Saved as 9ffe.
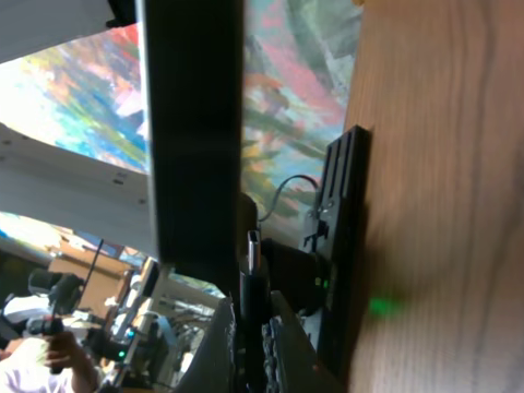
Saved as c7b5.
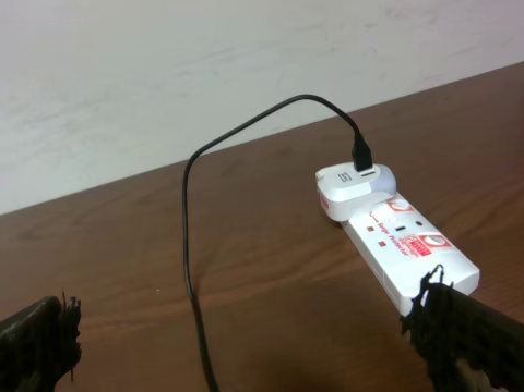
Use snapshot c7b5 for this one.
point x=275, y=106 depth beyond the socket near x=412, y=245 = 280 mm
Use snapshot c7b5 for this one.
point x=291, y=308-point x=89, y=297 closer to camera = Point x=291, y=308
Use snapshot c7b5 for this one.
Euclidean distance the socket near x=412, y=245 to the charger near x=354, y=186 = 73 mm
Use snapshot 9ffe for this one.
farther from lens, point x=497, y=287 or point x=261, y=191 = Point x=261, y=191
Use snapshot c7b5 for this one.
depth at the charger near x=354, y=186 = 342 mm
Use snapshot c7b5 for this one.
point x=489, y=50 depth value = 630 mm
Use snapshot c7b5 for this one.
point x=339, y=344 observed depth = 271 mm
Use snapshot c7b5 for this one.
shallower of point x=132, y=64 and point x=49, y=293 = Point x=49, y=293
